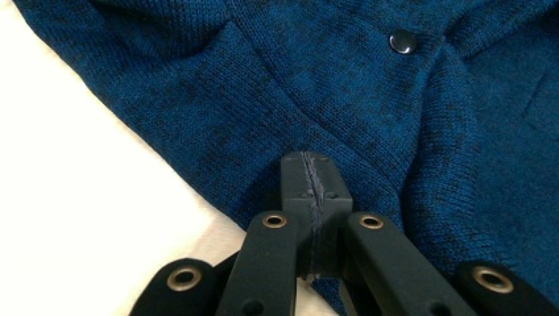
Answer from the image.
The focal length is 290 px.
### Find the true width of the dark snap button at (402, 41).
I'd estimate 1.3 cm.

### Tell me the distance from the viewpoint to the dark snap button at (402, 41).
The camera is 12.8 cm from the dark snap button at (402, 41).

